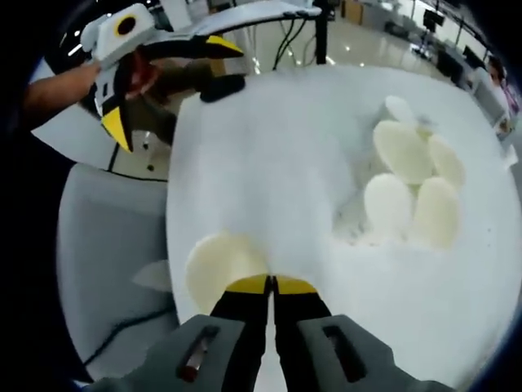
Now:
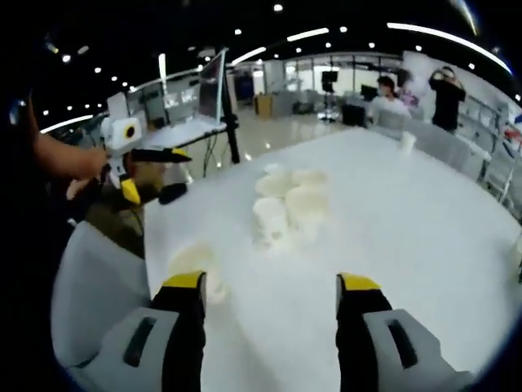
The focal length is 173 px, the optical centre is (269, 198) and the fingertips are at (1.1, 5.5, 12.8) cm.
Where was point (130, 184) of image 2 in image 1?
[116, 117]
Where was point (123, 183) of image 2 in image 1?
[105, 116]
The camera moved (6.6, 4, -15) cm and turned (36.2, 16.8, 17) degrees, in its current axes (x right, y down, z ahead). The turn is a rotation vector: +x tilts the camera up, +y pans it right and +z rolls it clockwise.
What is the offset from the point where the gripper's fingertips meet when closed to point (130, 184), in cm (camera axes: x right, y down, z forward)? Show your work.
Same point in image 1: (116, 117)
Lens distortion: large, but it mostly cancels out here
Without the rotation = (116, 117) rotated by (-36.2, -16.8, -17) degrees = (-15, 300)
Parallax in x = -15 − 130 = -145 px
Pixels from centre = -15 − 269 = -284 px
Depth = (focal length × move right − pixels from centre × move ahead) ÷ parallax = (173 × 6.6 − (-284) × (-15)) ÷ (-145) = (1141.8 − 4260) ÷ (-145) = -3118.2 ÷ (-145) = 21.5 cm
Right of the camera ≈ -22.6 cm
Down from the camera ≈ -2.2 cm
Offset = (right, down, depth) − fingertips = (-22.6, -2.2, 21.5) − (1.1, 5.5, 12.8) = (-23.7, -7.7, 8.7) cm
Would closing now pinch that exact spot? no
